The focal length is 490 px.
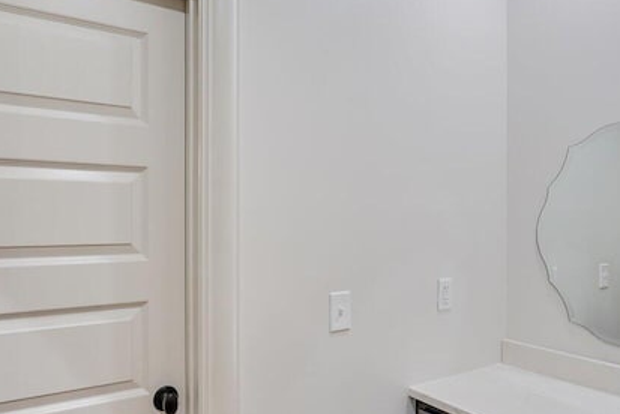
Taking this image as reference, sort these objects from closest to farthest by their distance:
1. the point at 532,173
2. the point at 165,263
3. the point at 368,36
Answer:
the point at 165,263
the point at 368,36
the point at 532,173

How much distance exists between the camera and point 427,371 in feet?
5.73

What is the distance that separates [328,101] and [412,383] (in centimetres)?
101

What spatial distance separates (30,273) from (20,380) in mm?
250

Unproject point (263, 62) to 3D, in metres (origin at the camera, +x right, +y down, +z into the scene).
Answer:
(-0.13, -0.41, 1.39)

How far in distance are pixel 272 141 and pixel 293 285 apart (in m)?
0.43

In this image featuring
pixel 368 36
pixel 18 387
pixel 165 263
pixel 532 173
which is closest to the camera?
pixel 18 387

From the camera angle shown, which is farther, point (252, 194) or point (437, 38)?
point (437, 38)

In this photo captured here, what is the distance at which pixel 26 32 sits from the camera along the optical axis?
3.76 feet

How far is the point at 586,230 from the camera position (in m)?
1.77

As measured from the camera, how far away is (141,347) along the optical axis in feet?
4.20

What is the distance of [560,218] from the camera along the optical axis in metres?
1.84

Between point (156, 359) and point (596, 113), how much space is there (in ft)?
5.48

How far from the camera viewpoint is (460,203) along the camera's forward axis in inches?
73.7

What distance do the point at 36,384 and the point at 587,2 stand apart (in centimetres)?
211

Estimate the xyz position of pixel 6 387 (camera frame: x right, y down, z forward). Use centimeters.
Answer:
(-70, 42, 111)

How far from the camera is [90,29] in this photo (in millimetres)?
1232

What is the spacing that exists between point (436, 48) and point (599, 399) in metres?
1.33

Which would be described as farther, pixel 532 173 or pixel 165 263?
pixel 532 173

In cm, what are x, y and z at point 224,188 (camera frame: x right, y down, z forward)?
(-22, -5, 128)

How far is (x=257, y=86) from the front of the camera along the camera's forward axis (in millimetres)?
1377

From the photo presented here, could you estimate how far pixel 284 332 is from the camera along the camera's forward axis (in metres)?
1.42

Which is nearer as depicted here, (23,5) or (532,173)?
(23,5)
